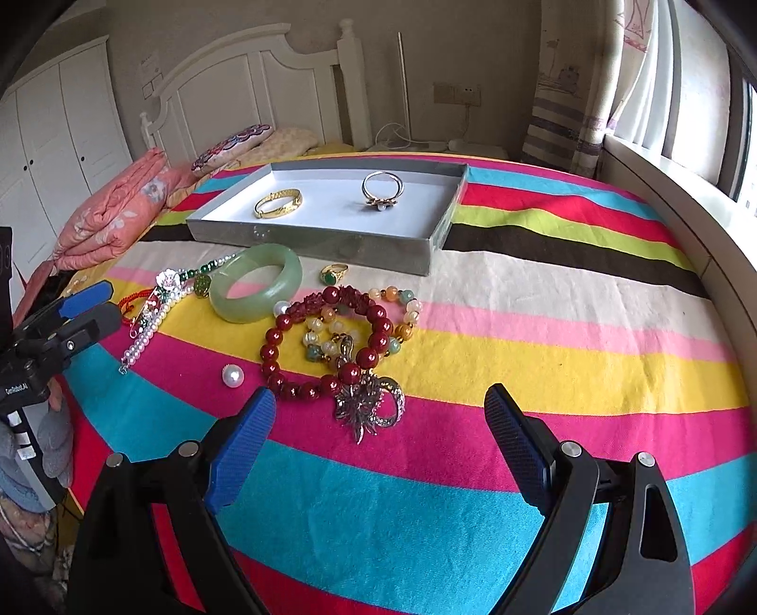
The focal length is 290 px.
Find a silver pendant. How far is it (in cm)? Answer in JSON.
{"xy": [358, 402], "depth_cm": 13.9}
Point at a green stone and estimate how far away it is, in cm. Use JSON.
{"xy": [203, 280], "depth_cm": 22.7}
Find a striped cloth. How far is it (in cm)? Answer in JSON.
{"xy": [561, 291], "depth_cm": 18.8}
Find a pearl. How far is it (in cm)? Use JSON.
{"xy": [232, 374], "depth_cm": 15.5}
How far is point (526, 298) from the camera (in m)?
0.187
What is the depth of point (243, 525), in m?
0.104
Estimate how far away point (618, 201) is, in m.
0.294
